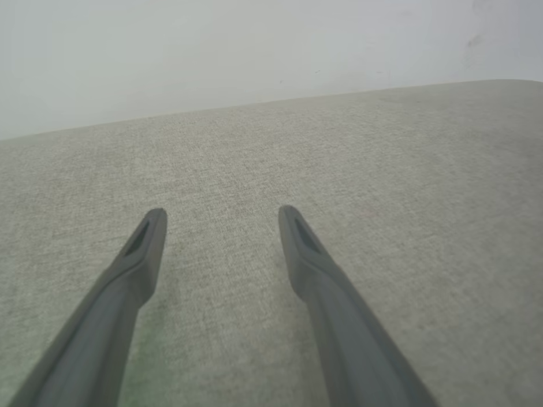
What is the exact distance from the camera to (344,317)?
0.219 feet

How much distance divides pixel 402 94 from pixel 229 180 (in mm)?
267

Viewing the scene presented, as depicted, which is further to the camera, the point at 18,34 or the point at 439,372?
the point at 18,34

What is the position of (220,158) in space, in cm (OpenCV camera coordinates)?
(-3.5, -3.2, 19.6)

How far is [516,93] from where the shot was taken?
1.241 ft

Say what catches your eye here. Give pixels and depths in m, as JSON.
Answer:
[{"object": "white wall", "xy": [156, 66], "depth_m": 0.401}]

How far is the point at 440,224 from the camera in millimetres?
154

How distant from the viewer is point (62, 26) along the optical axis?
1.067 ft

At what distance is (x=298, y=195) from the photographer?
6.54 inches

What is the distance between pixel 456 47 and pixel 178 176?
0.690m

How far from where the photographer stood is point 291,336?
102 mm

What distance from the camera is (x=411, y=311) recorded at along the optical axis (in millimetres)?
114

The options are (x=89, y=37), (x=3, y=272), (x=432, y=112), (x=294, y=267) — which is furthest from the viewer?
(x=89, y=37)

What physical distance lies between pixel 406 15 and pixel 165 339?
63.9cm

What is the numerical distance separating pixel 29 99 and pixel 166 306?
1.446ft

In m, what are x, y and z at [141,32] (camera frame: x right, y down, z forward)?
(-0.182, -0.242, 0.367)

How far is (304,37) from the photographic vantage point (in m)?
0.467

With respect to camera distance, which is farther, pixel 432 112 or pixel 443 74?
pixel 443 74
